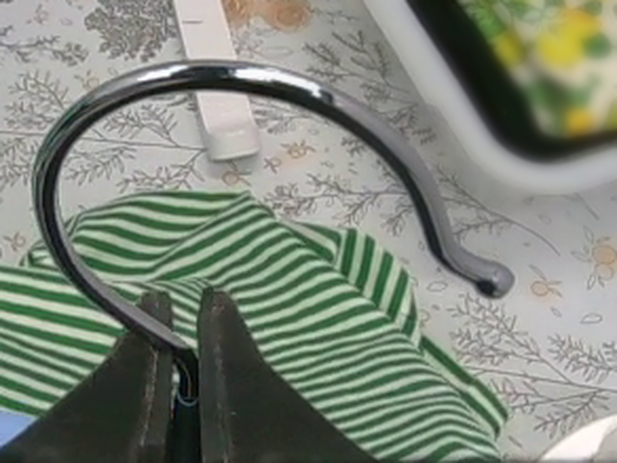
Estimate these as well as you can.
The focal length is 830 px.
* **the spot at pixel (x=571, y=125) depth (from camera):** 42.8 cm.
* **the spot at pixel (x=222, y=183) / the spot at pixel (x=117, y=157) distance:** 6.4 cm.
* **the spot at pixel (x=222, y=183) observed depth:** 47.3 cm.
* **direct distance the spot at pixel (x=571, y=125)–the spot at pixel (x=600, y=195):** 7.5 cm.
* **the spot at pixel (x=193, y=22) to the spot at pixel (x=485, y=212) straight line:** 20.3 cm.
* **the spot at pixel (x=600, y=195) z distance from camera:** 48.8 cm.
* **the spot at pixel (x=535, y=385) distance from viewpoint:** 43.9 cm.
